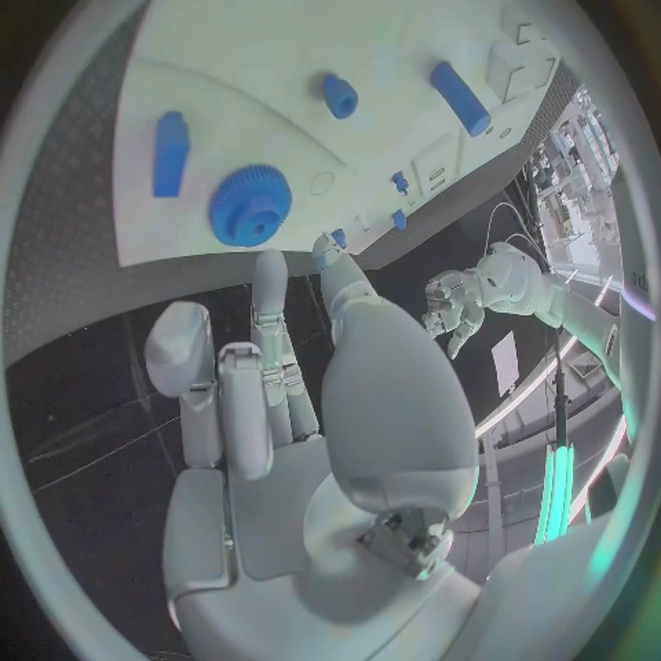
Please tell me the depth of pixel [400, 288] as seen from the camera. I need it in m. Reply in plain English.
From the lens, pixel [400, 288] is about 0.92 metres away.
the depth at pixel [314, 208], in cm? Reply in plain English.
Along the camera's viewing axis, pixel [314, 208] is 17 centimetres out.
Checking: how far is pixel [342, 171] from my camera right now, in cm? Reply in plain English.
Pixel [342, 171] lies at roughly 14 centimetres from the camera.
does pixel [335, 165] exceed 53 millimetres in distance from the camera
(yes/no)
yes
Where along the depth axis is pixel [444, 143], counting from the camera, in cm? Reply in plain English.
Pixel [444, 143] has a depth from the camera of 13 centimetres.
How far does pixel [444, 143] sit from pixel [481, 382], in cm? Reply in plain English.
Pixel [444, 143] lies at a distance from pixel [481, 382] of about 124 centimetres.
